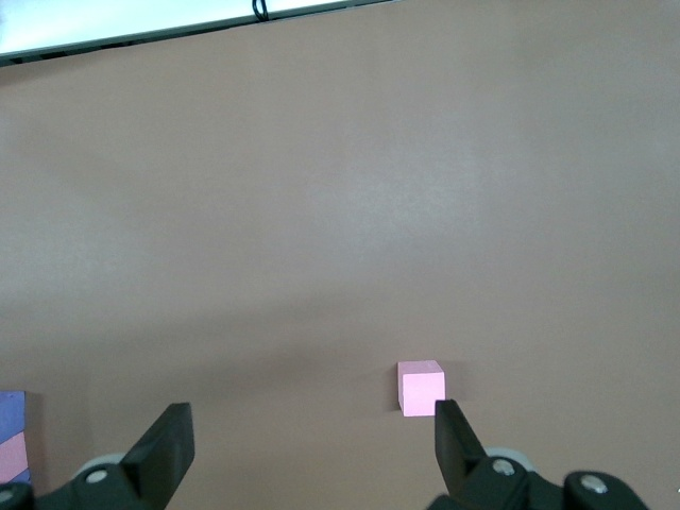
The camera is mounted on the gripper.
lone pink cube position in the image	(421, 388)
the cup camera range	not in frame
